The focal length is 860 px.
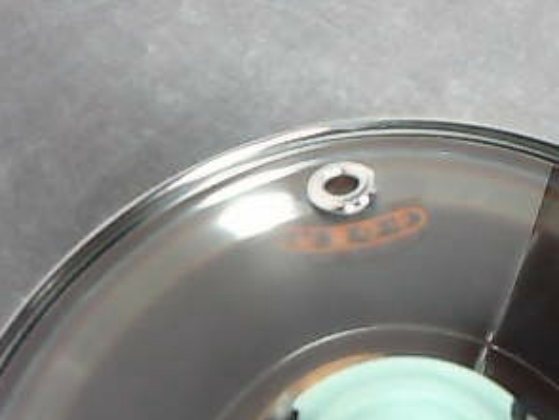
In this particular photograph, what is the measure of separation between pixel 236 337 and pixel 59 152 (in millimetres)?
198

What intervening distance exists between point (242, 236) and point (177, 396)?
3.4 centimetres

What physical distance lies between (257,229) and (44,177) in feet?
0.638

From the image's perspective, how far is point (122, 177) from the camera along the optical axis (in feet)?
1.135

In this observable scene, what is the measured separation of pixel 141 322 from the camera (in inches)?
6.73

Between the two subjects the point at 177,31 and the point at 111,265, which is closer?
the point at 111,265

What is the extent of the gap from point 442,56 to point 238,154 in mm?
203

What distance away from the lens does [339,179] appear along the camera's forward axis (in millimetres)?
175

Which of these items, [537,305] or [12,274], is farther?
[12,274]

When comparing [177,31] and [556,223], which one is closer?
[556,223]

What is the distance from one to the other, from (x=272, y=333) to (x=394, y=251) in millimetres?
30

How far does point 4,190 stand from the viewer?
13.75 inches

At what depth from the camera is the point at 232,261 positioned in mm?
175

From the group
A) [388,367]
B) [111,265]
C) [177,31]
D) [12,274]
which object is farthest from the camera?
[177,31]

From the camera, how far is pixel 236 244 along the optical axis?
17.5cm

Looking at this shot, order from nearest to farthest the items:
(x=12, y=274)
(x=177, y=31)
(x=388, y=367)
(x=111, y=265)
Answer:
1. (x=388, y=367)
2. (x=111, y=265)
3. (x=12, y=274)
4. (x=177, y=31)

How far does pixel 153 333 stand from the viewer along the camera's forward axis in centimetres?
17.2

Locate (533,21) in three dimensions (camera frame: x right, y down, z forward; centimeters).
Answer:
(10.7, -8.1, 35.8)

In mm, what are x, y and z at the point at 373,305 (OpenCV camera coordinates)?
(20, 20, 181)

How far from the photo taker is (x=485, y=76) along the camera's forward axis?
349 millimetres

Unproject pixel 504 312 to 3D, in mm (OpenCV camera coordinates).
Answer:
(48, 22, 179)

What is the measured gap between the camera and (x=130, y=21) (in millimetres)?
379

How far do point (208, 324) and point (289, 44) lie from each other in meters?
0.212
